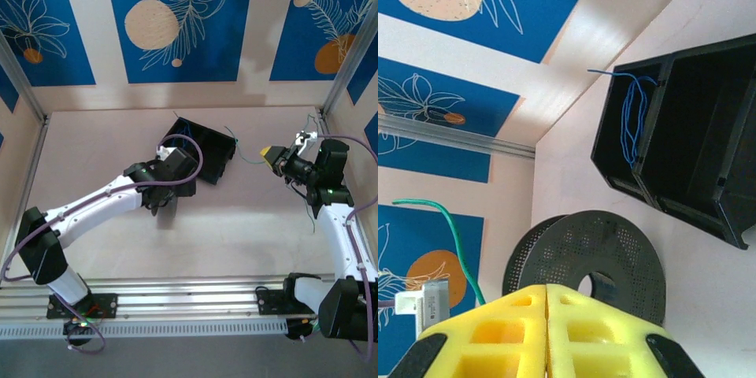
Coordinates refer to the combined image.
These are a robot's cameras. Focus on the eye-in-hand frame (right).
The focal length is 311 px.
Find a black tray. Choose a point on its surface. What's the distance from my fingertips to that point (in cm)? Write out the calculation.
Where the fingertips would meet: at (546, 299), depth: about 9.4 cm
Black tray: at (718, 118), depth: about 36.1 cm
Forward = object depth - fingertip depth = 36.1 - 9.4 = 26.7 cm
Right of the fingertips: about 20.5 cm
Down from the fingertips: about -11.7 cm
Distance = sqrt(forward^2 + right^2 + down^2) = sqrt(26.7^2 + 20.5^2 + (-11.7)^2) = 35.6 cm
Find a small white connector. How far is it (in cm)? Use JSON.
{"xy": [422, 303], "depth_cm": 28.1}
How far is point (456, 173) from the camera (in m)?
0.939
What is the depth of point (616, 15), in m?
0.524
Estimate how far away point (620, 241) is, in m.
0.379
